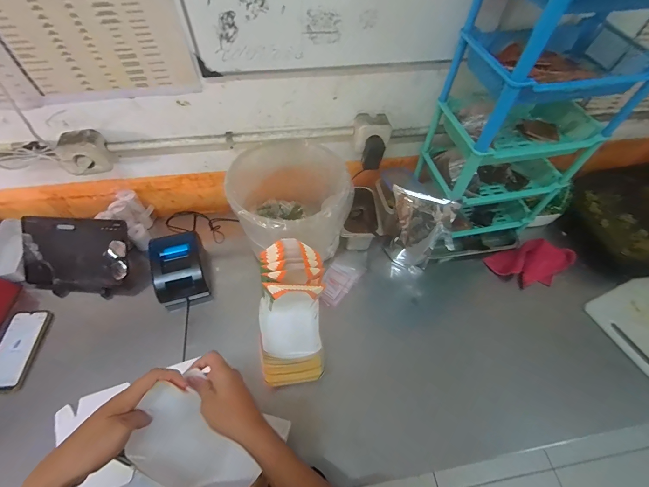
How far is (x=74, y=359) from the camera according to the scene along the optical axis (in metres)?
0.697

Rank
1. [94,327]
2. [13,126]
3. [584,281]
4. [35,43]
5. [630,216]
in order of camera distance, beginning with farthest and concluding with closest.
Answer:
[630,216] → [584,281] → [94,327] → [13,126] → [35,43]

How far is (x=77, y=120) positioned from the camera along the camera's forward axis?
0.653m

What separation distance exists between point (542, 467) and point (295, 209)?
153.5cm

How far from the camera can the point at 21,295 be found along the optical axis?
0.749 metres

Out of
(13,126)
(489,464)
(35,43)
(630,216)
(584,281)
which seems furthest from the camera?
(489,464)

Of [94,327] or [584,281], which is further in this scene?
[584,281]

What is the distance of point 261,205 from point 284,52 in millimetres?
360

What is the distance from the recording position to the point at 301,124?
0.729 m

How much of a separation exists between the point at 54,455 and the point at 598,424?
960 mm

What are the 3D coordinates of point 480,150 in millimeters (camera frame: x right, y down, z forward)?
(294, -174, 589)

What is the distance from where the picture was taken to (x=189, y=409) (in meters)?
0.457

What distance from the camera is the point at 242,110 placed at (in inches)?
27.12

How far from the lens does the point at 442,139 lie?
2.707 ft

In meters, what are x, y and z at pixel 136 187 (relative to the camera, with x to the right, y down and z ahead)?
(-0.481, -0.143, 0.802)

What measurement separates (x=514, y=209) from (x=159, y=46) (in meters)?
0.931

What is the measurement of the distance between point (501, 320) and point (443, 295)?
0.184 metres

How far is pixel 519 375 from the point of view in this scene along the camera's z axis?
33.49 inches

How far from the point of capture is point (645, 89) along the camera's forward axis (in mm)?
546

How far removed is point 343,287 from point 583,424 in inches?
23.85

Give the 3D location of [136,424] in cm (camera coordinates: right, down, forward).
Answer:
(-23.3, 22.4, 38.7)

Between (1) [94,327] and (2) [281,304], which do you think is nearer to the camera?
(2) [281,304]

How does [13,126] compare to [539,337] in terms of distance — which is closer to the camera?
[13,126]
